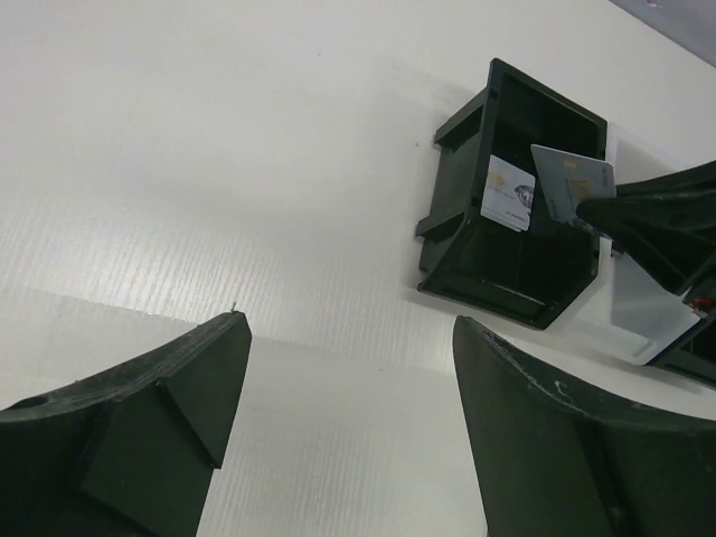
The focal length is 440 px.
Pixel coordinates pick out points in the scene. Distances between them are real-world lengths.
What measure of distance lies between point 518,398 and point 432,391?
0.27 metres

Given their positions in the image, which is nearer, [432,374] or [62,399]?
[62,399]

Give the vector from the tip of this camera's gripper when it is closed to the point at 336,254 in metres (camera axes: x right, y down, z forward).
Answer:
(-0.016, -0.030, 0.185)

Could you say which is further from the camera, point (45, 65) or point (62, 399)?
point (45, 65)

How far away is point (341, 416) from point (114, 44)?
1.008 ft

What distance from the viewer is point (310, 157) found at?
13.46 inches

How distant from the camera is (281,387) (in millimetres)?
302

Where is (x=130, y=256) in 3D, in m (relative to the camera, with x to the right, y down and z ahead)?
(-0.150, -0.010, 0.281)

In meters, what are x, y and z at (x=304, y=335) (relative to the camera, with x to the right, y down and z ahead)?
(-0.042, 0.045, 0.315)

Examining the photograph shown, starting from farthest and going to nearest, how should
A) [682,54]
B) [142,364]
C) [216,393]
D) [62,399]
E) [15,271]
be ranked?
[682,54] > [15,271] > [216,393] > [142,364] > [62,399]

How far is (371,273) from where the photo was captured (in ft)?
1.12

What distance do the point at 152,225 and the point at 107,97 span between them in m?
0.09

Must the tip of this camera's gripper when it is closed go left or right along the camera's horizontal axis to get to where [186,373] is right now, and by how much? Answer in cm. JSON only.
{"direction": "left", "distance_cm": 3.5}

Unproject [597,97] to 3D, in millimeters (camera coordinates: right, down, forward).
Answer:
(266, -198, 490)

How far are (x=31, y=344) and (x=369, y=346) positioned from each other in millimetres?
215

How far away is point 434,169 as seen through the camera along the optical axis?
0.38 m

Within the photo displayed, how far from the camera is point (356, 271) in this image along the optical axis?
1.111ft

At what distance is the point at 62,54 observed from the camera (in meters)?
0.29

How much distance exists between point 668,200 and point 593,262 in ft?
0.32

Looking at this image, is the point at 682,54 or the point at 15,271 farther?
the point at 682,54

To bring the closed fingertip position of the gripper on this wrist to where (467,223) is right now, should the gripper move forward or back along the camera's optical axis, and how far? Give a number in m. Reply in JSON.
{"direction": "forward", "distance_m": 0.146}

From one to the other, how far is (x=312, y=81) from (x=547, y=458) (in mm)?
347

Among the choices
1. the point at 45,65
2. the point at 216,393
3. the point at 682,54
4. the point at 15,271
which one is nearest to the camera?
the point at 216,393

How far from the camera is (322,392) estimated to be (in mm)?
312

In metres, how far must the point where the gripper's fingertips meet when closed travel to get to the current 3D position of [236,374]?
0.04

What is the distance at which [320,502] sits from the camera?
297mm

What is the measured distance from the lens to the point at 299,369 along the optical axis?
0.31 m
